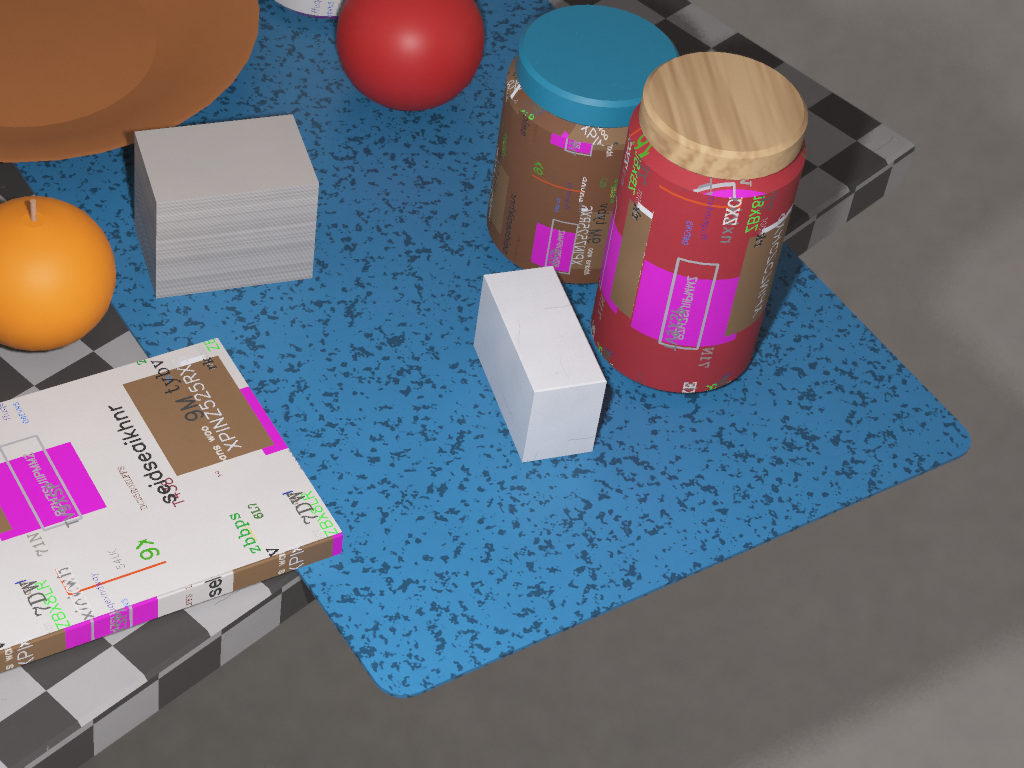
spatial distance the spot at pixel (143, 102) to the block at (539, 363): 267 millimeters
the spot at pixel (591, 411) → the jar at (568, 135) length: 121 millimeters
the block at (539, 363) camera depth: 947 millimeters
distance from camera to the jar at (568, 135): 982 millimeters
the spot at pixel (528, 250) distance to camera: 1034 millimeters
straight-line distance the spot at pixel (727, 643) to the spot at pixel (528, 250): 930 millimeters
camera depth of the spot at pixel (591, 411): 956 millimeters
